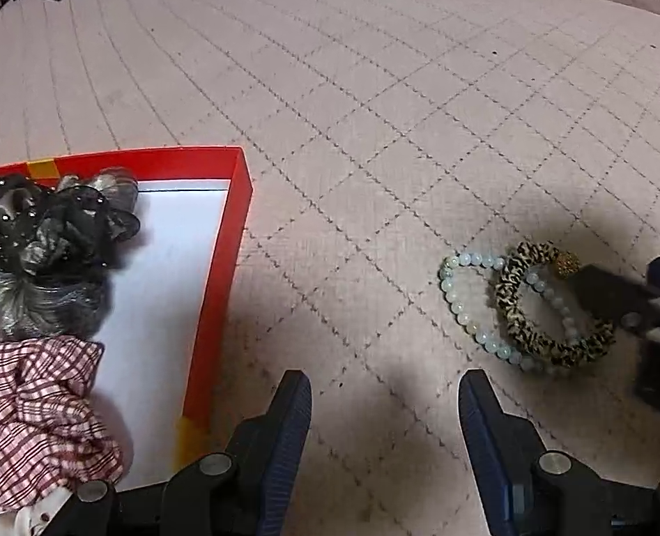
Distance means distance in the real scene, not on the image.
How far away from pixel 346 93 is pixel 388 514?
229mm

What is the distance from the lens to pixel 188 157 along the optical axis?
0.661 feet

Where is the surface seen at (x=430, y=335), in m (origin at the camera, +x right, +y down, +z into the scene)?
(0.041, 0.028, 0.172)

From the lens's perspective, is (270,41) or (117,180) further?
(270,41)

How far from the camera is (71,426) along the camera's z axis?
12.7cm

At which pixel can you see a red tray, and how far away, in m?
(223, 293), 0.178 m

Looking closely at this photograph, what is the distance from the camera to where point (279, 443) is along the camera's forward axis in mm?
90

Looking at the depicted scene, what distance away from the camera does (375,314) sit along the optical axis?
7.05 inches

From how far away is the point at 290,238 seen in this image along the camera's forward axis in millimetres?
202

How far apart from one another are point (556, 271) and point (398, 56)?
18.4 centimetres

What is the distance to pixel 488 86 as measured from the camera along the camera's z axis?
248 mm

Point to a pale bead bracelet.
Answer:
[457,307]

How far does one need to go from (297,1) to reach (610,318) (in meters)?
0.350

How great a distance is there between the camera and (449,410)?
0.156 m

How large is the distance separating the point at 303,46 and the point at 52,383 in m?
0.267

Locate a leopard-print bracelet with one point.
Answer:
[532, 330]

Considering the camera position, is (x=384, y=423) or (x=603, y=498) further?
(x=384, y=423)

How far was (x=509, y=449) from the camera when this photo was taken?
0.242 ft

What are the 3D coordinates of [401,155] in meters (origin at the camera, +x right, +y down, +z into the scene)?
(0.037, -0.060, 0.222)
